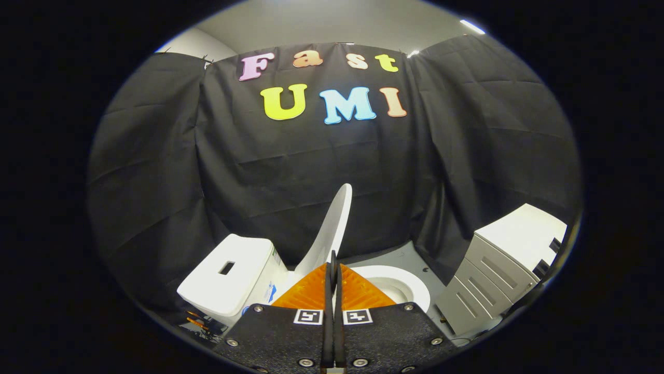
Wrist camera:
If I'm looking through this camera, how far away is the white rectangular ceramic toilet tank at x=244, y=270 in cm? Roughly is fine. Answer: 37 centimetres.
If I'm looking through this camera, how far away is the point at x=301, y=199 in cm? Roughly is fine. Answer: 114 centimetres.
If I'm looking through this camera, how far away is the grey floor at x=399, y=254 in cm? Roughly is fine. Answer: 120 centimetres.
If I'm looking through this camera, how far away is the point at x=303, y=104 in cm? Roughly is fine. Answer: 103 centimetres.
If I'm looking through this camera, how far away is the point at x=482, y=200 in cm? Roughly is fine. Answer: 75 centimetres.
